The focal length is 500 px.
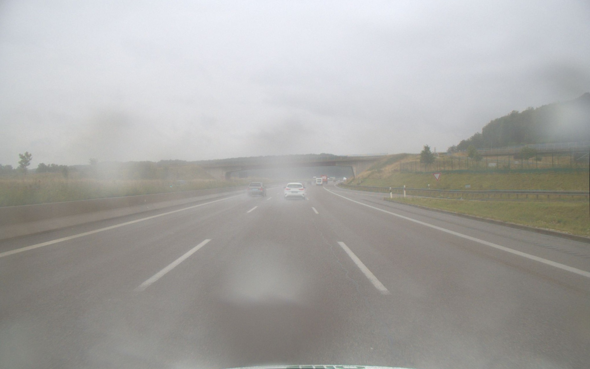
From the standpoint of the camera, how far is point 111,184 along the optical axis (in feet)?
72.0

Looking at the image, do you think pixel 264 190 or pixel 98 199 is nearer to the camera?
pixel 98 199

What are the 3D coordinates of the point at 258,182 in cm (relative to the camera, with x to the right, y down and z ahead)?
(-395, 6, 4769)

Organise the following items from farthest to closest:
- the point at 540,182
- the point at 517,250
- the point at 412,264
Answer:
the point at 540,182 > the point at 517,250 > the point at 412,264

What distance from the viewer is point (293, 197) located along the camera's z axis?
40979 mm

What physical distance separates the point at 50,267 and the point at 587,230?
14720mm

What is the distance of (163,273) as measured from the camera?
26.9 ft

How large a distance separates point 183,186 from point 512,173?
35.3 metres

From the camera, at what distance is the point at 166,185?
31.1 metres

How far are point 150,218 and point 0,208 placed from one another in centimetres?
794

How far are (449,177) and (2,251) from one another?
61.8m

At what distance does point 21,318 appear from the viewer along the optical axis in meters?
5.52

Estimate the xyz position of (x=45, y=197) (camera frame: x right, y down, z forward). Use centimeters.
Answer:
(-773, 46, 1505)

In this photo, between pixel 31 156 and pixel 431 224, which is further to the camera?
pixel 31 156

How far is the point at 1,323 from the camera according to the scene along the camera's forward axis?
5.28 m

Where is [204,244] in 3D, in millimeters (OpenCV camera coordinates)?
(-2316, 1457, 12088)

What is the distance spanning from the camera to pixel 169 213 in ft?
76.1

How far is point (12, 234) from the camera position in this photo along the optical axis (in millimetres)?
12455

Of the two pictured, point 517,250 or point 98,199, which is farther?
point 98,199

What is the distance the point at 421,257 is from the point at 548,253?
315 cm

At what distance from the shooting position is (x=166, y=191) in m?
29.4

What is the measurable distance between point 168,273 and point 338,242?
552cm

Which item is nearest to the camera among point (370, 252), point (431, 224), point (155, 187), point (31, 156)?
point (370, 252)
